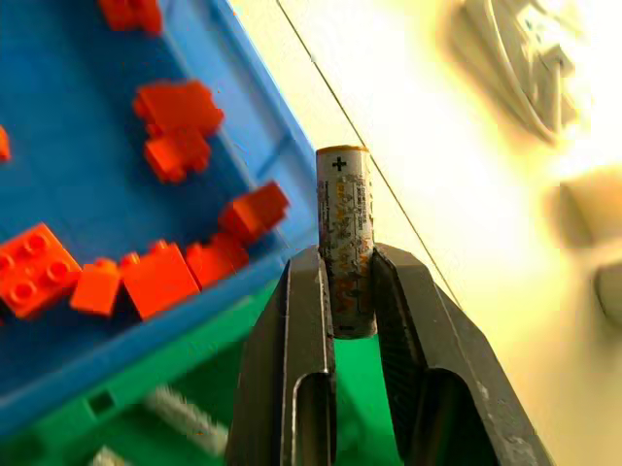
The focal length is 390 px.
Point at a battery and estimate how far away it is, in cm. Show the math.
Pixel: (344, 177)
Opposite edges: (342, 145), (350, 337)
Size in pixels = √((350 - 342)² + (337 - 145)²) = 192 px
True size ≈ 4.7 cm
Depth = focal length · true size / size in pixels = 390 · 4.7 / 192 = 9.5 cm
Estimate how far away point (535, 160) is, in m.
0.366
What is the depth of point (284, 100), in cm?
19.6
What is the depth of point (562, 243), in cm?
35.4
